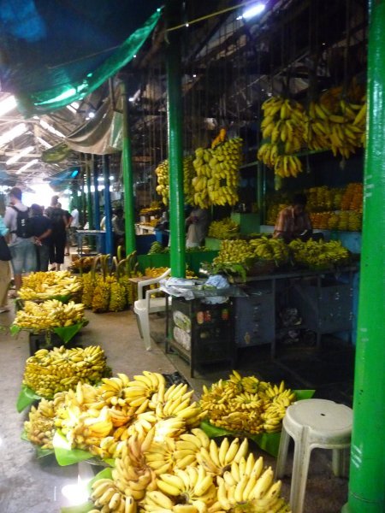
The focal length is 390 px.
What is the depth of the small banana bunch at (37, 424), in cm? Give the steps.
Edges: (43, 399), (36, 446)
Physical span ≈ 37.9 cm
Span in the image = √((43 − 36)² + (446 − 399)²) = 48 px
Depth = focal length × physical span / span in the image = 390 × 37.9 / 48 = 307.9 cm
